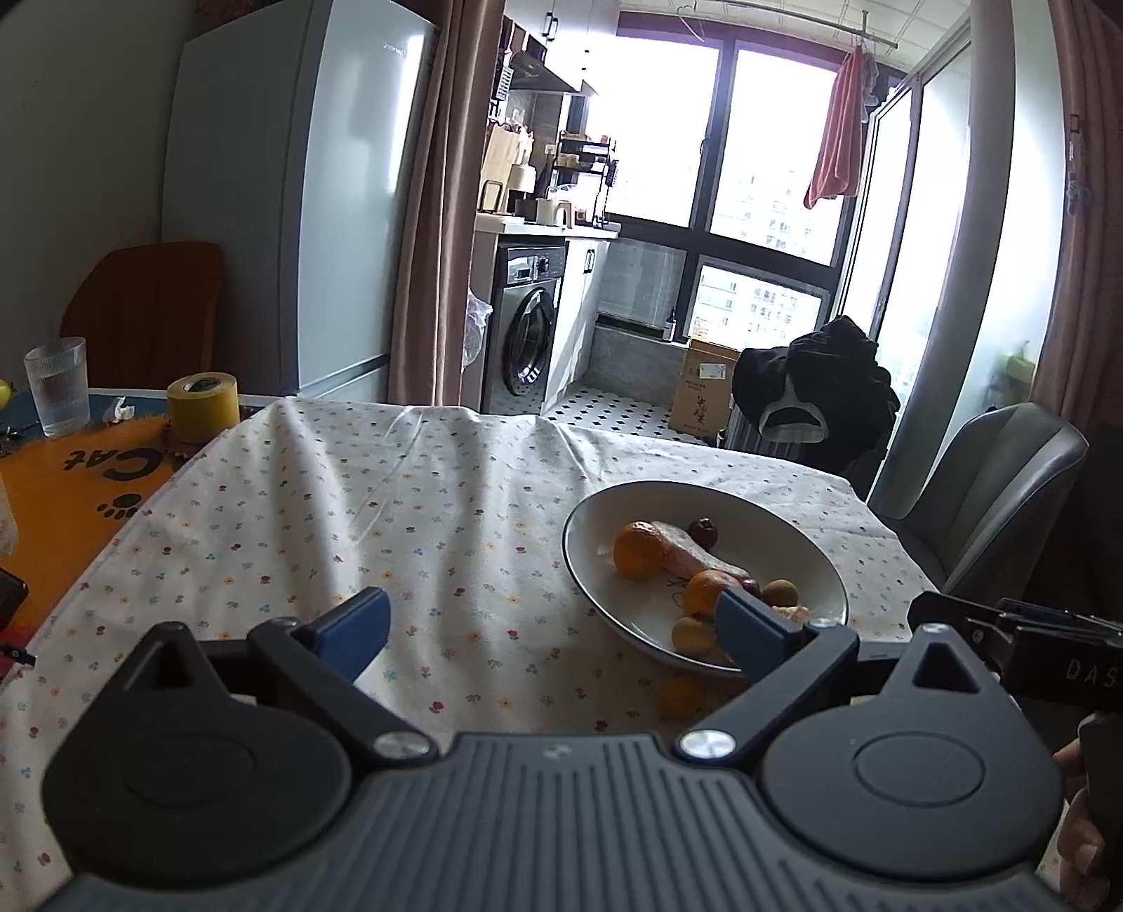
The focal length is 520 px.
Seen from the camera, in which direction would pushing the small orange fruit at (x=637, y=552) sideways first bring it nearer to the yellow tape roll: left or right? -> left
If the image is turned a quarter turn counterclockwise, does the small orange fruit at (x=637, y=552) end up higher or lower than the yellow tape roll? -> higher
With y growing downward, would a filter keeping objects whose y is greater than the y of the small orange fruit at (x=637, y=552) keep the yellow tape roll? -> no
